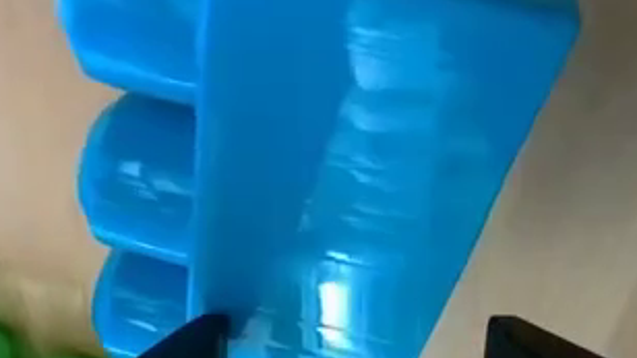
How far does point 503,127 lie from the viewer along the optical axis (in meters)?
0.08

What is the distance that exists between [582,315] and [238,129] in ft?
0.29

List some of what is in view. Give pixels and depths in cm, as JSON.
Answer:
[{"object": "long blue block", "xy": [329, 162], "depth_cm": 8.2}]

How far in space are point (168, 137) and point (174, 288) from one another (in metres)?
0.03

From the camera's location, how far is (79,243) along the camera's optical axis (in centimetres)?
15.0

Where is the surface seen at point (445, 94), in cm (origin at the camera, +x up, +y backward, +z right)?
(0.9, -7.5, 1.4)

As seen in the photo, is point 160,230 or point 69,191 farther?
point 69,191

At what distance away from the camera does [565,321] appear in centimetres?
13.9

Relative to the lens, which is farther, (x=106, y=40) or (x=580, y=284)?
(x=580, y=284)

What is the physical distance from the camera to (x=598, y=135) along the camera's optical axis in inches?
4.40

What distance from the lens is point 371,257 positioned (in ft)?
0.29

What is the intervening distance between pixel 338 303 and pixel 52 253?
88 mm

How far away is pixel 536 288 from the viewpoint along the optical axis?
5.30 inches

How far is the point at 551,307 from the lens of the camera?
0.14 metres

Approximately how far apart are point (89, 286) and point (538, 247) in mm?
103

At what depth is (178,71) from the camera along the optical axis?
8.9 cm

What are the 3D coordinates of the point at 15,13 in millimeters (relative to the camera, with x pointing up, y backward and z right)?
(29, -116, -53)

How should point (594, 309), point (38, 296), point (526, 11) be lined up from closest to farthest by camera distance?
point (526, 11) < point (594, 309) < point (38, 296)
